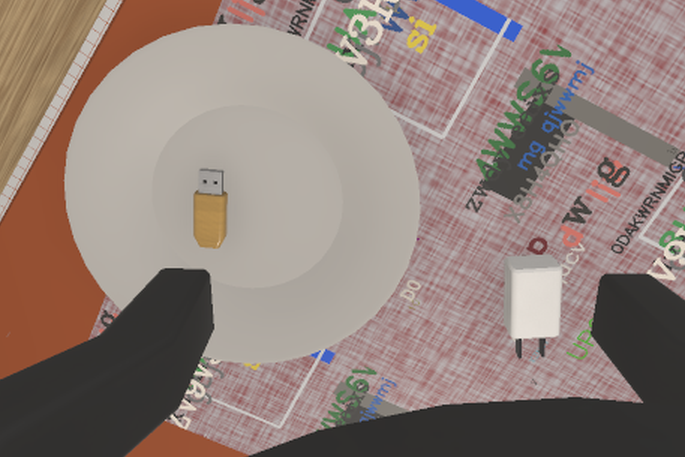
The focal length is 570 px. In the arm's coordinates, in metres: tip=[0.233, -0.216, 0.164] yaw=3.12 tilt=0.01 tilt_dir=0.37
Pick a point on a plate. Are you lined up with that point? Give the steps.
Plate: at (282, 186)
Going straight down, the gripper lands at: (373, 123)
Offset right in the image ≈ -0.046 m
Offset up in the image ≈ -0.036 m
Image right, in the arm's axes = (cos(yaw), sin(yaw)) = (cos(3.12), sin(3.12)) = (-1.000, 0.022)
Image up, in the arm's axes = (-sin(yaw), cos(yaw)) = (-0.022, -1.000)
Move = offset right * image right + offset up * image up = -0.046 * (-1.000, 0.022) + (-0.036) * (-0.022, -1.000) = (0.047, 0.035) m
Goal = tip + move = (0.233, -0.216) + (0.047, 0.035) = (0.280, -0.181) m
Length of the move = sqrt(0.047^2 + 0.035^2) = 0.059 m
Lined up (within 0.02 m)? 0.059 >= 0.02, so no
